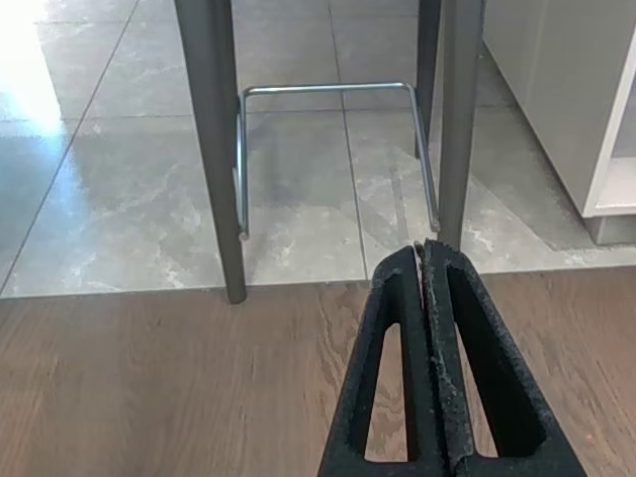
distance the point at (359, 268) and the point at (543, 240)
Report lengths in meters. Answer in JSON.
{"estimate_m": 0.36}
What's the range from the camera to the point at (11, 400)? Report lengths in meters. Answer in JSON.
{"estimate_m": 0.97}
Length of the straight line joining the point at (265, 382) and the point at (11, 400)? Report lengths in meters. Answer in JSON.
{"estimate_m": 0.37}
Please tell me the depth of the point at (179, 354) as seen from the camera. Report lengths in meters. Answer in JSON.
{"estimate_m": 1.02}
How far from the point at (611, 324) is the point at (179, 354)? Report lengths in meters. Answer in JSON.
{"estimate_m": 0.69}
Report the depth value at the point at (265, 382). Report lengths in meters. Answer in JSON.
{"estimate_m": 0.97}
